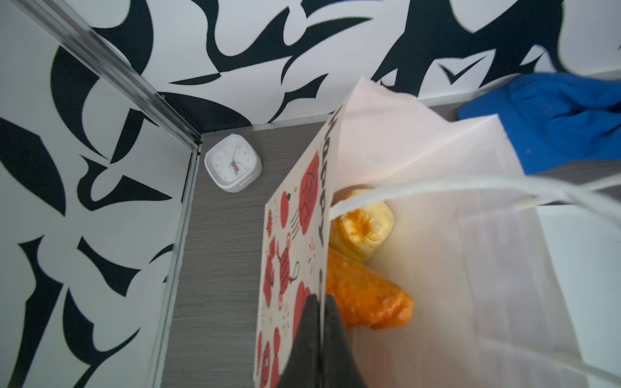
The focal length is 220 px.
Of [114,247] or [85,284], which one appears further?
[114,247]

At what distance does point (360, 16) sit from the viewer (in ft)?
1.096

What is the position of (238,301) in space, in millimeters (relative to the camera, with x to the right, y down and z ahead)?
(-134, 181, 362)

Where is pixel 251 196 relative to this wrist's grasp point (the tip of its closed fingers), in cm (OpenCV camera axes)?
(-13.2, -3.1, 33.4)

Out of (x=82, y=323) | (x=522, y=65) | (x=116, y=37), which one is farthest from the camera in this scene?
(x=522, y=65)

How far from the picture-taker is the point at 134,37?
0.339 m

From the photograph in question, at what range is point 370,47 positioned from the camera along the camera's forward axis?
376 millimetres

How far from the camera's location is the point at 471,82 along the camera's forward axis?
444 millimetres

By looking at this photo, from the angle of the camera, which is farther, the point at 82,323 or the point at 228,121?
the point at 228,121

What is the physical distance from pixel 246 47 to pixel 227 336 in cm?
44.3

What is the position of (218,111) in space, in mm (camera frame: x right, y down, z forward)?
(-222, -154, 480)

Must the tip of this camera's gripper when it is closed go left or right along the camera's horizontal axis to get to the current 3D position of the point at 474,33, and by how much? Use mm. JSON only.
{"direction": "right", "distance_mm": 263}

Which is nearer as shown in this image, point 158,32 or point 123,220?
point 158,32

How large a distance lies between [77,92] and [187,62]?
16.0cm

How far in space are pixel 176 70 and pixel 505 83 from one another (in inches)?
25.48

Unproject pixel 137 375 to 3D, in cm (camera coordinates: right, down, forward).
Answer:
(-31.3, 30.8, 37.5)

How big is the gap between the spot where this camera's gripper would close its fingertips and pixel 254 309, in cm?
31.2

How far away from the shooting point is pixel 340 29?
34.8cm

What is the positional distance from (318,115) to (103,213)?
0.422 m

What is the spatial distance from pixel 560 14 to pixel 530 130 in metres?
0.174

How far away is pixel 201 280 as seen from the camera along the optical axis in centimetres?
38.3

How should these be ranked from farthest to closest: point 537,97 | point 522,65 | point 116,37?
point 522,65 → point 537,97 → point 116,37

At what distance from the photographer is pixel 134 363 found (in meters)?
0.372

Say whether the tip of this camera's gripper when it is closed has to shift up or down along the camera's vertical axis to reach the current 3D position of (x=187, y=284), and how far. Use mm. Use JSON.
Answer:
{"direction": "down", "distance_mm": 113}

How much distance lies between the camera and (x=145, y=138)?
1.409 ft

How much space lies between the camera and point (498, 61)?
0.407m

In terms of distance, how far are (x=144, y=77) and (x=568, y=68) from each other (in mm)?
814
